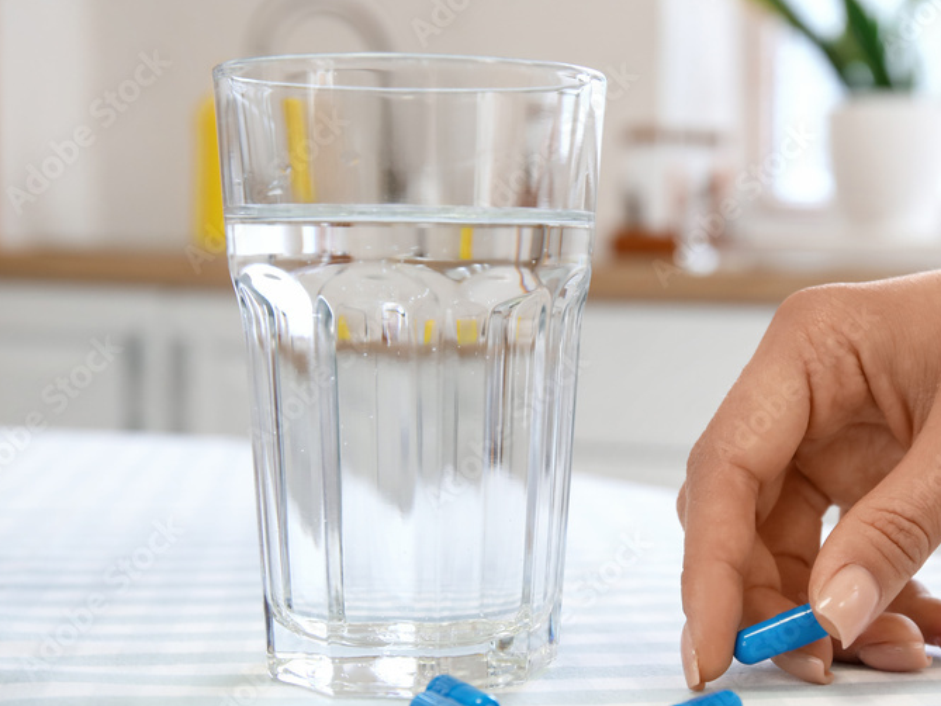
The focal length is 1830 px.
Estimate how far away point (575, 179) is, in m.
0.429
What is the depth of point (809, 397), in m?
0.482
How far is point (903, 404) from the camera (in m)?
0.489
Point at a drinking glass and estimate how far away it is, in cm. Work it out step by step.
Pixel: (411, 352)
Opposite edges: (405, 59), (411, 689)
Size in pixels = sqrt((411 - 405)^2 + (689 - 59)^2) = 630 px
True size ≈ 14.7 cm
Depth = focal length * true size / size in pixels = 1830 * 14.7 / 630 = 42.7 cm
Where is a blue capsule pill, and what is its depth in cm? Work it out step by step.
Pixel: (778, 636)
Opposite edges: (734, 651), (816, 620)
Size in pixels = sqrt((816 - 734)^2 + (651 - 620)^2) = 88 px
True size ≈ 2.0 cm
Depth = focal length * true size / size in pixels = 1830 * 2.0 / 88 = 41.6 cm
